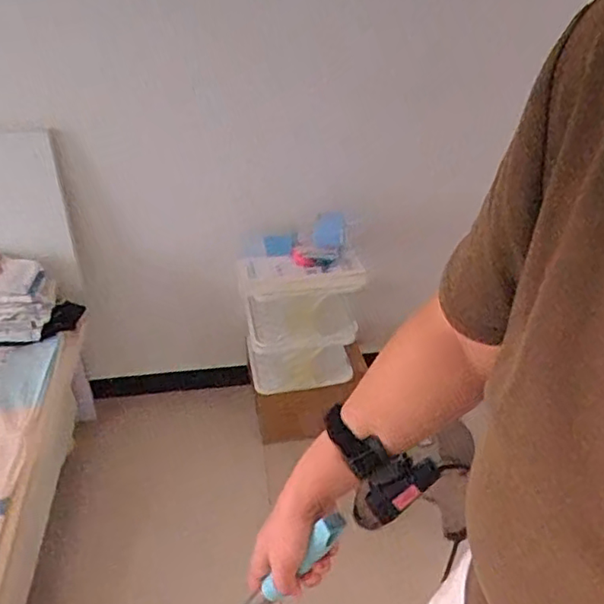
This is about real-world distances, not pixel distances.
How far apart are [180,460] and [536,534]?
1.481m

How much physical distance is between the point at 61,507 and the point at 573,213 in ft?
4.920

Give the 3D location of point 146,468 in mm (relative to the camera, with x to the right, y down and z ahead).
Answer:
(-415, 444, 1582)

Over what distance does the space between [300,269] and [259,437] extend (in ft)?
1.825

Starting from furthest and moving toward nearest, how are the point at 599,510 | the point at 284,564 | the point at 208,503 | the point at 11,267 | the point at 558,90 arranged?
the point at 208,503
the point at 11,267
the point at 284,564
the point at 558,90
the point at 599,510

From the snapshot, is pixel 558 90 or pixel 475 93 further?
pixel 475 93

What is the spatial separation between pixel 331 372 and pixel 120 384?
0.779 meters

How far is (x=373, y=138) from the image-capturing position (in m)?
1.345

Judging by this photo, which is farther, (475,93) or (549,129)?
(475,93)

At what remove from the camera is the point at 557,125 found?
0.245m

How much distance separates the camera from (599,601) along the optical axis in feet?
0.702

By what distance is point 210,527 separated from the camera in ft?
5.217

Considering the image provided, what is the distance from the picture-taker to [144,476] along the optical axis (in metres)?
1.566

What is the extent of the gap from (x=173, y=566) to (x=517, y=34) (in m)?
1.542

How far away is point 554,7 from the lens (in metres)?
1.397

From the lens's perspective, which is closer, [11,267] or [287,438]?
[11,267]

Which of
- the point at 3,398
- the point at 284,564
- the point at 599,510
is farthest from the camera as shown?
the point at 3,398

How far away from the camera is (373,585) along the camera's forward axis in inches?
51.15

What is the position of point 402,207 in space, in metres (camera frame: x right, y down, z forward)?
(0.258, -0.245, 1.530)

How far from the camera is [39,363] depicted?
4.586 feet

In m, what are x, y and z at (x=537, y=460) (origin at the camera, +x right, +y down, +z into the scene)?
(0.095, 0.064, 0.239)

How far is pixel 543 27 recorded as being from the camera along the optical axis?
1399 millimetres

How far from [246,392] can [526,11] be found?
1.272 metres
